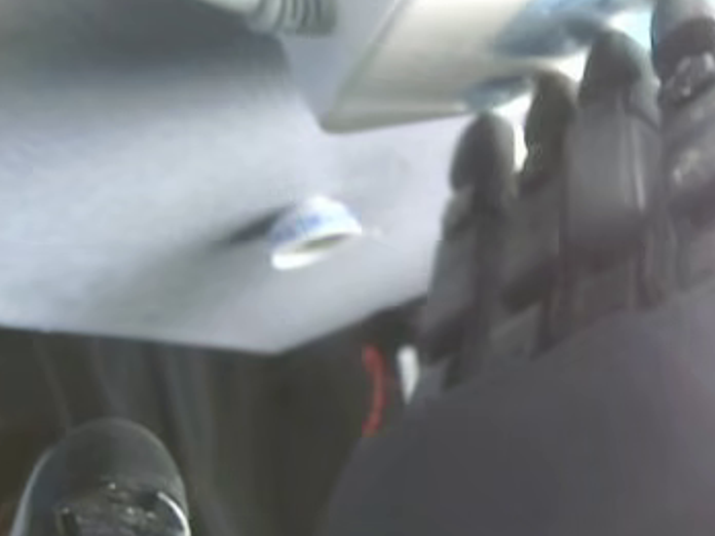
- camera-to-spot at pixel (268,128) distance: 0.230 metres
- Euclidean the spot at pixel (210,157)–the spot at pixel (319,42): 0.105 metres
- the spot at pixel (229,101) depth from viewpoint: 0.204 metres
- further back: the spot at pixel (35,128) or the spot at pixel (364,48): the spot at pixel (35,128)
